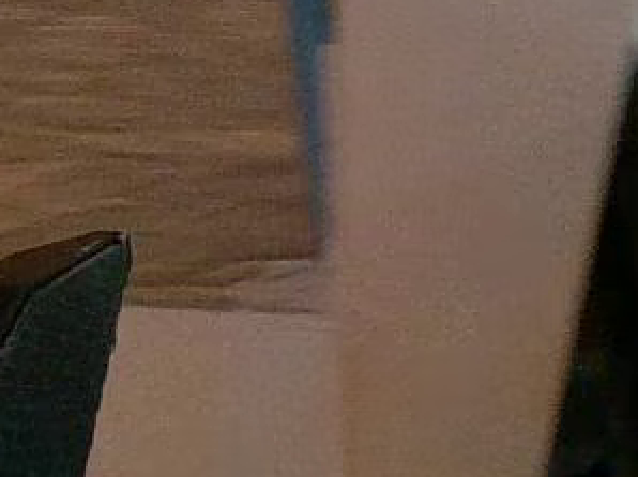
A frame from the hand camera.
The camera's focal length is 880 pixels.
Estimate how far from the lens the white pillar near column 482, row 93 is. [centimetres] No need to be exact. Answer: It's about 28 centimetres away.
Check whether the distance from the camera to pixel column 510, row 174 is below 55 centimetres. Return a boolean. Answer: true
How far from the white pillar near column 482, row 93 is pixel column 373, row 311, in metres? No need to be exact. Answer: Somewhere around 0.11 metres.
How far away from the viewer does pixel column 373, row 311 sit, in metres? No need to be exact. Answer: About 0.35 metres from the camera.
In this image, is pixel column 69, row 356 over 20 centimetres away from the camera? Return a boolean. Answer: false
